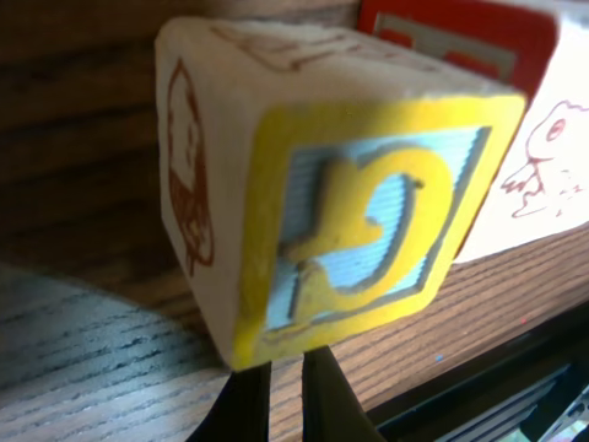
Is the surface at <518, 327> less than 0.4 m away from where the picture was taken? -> yes
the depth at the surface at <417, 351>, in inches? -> The distance between the lens and the surface at <417, 351> is 5.6 in.
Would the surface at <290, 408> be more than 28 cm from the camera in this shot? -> no
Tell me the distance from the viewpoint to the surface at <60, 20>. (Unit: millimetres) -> The z-distance from the camera to the surface at <60, 20> is 42 mm.
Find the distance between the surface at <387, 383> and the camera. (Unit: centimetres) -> Along the camera's viewing axis, the surface at <387, 383> is 14.6 cm out.
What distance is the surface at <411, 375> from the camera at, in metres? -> Along the camera's viewing axis, the surface at <411, 375> is 0.152 m out.
